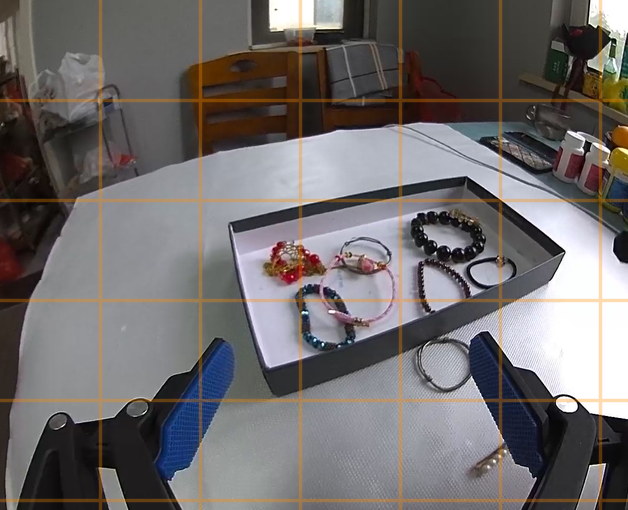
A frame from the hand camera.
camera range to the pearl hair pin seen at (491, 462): 152 mm
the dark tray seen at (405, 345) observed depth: 223 mm
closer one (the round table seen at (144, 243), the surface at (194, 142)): the round table seen at (144, 243)
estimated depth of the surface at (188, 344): 249 mm
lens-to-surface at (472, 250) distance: 297 mm
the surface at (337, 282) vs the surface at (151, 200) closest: the surface at (337, 282)
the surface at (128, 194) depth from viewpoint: 469 mm
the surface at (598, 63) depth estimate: 588 mm
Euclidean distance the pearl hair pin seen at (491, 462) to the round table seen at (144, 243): 413 mm
